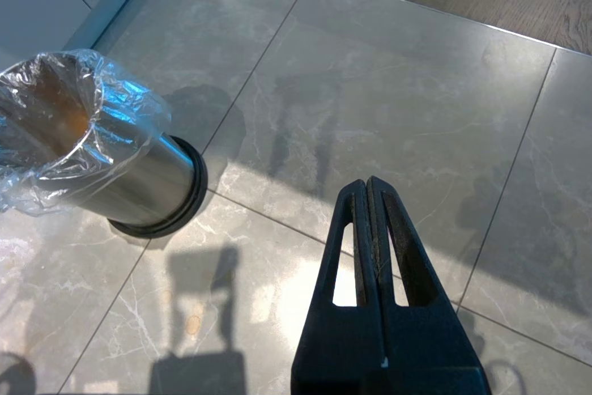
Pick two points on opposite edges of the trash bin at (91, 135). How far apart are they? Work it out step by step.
Physical size ≈ 21.3 cm
Edges: (78, 205), (106, 58)
Size in pixels = √((106 − 78)² + (205 − 58)²) = 150 px
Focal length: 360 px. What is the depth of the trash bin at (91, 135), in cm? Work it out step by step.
Depth = focal length × physical size ÷ size in pixels = 360 × 21.3 ÷ 150 = 51.1 cm
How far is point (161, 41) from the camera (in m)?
0.86
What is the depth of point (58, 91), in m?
0.55
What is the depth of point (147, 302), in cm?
70.1
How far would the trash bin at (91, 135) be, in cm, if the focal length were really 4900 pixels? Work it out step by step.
Depth = focal length × physical size ÷ size in pixels = 4900 × 21.3 ÷ 150 = 695.8 cm
